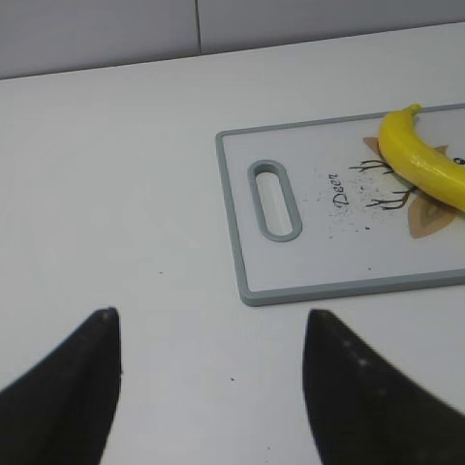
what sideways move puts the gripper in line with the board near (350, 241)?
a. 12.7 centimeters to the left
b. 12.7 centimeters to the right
b

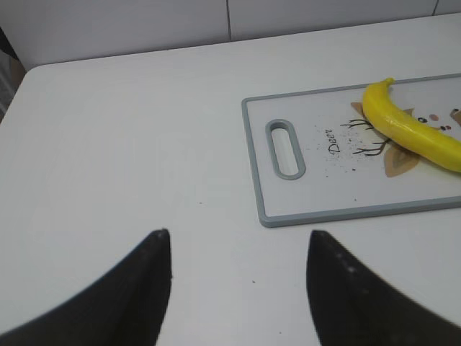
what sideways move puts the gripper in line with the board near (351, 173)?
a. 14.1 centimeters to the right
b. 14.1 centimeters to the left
a

